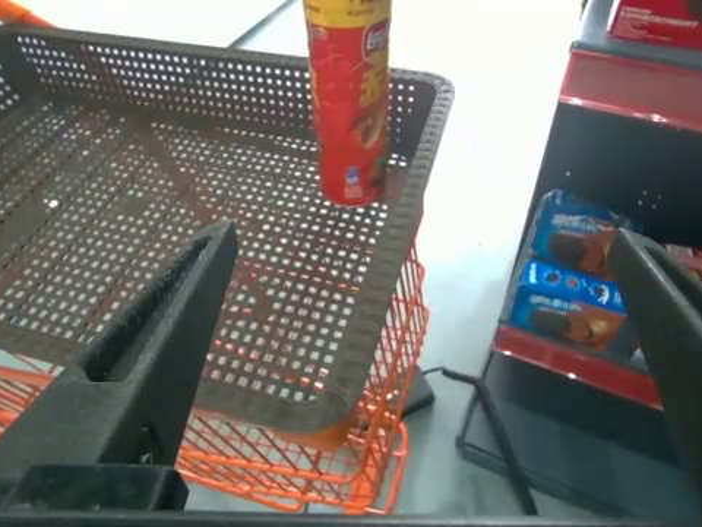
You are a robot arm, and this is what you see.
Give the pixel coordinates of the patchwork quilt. Not found
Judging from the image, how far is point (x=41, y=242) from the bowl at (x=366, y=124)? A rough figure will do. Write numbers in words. Not in view
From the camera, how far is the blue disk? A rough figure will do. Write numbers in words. Not in frame
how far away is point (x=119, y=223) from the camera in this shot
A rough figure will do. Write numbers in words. Forty-seven centimetres
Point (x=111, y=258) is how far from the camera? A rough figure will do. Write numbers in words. Forty-four centimetres
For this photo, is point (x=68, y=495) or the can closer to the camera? Point (x=68, y=495)
